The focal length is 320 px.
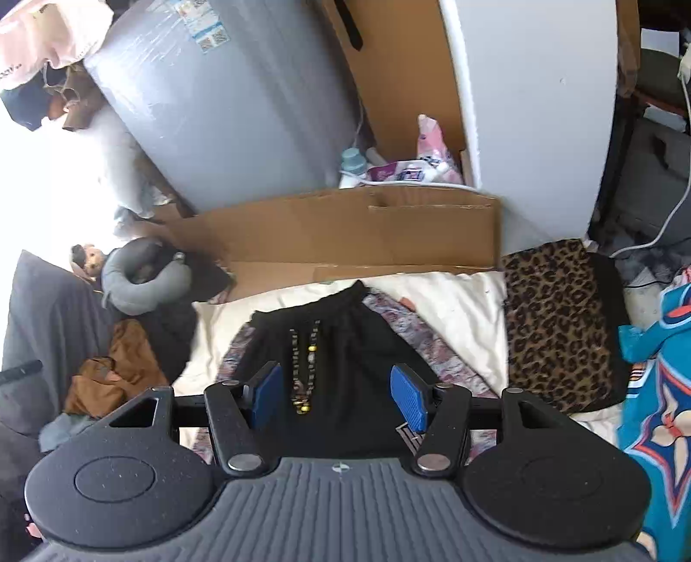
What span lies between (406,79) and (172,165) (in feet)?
2.06

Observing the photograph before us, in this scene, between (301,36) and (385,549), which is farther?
(301,36)

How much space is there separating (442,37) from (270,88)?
0.41m

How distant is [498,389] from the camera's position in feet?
1.69

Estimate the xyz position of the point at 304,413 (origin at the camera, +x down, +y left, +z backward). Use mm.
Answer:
(241, 76, -617)

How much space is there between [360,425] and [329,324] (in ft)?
0.74

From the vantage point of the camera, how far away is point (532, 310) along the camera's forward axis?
0.50 m

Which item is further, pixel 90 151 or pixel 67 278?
pixel 67 278

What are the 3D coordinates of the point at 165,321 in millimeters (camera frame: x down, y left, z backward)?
(76, 486, -789)

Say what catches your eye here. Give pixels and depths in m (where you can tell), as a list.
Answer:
- leopard-print cloth [556,320]: 0.467 m
- drawstring [312,357]: 0.668 m
- teal blanket [660,389]

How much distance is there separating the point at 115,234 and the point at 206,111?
0.53 metres

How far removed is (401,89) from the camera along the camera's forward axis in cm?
67.0

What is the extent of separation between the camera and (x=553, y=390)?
44.2 cm

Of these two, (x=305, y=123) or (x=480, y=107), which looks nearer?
(x=480, y=107)

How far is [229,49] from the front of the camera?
1.401 ft

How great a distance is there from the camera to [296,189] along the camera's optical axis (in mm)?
717

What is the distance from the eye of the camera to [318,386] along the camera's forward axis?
635 mm

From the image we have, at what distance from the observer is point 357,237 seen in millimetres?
720
